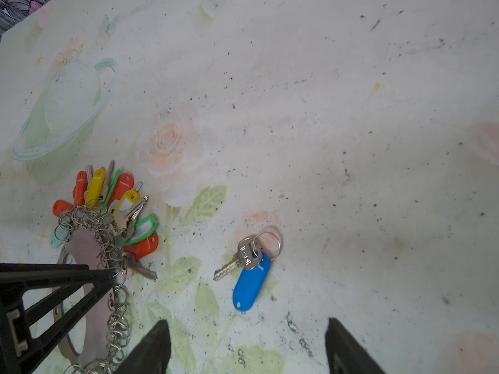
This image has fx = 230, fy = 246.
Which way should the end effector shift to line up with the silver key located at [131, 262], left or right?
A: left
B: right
A
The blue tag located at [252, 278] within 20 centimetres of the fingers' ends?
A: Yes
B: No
A
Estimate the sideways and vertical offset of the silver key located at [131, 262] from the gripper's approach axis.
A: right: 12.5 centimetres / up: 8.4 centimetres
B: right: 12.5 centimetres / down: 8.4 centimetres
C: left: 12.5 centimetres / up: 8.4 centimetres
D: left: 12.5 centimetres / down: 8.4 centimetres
D
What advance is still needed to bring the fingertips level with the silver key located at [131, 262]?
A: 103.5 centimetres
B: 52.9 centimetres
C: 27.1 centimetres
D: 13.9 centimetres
D
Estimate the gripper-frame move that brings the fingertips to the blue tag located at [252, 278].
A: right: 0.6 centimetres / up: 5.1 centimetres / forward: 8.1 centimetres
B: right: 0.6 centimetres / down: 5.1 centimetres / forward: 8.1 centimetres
B
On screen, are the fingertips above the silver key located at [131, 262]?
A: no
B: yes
A
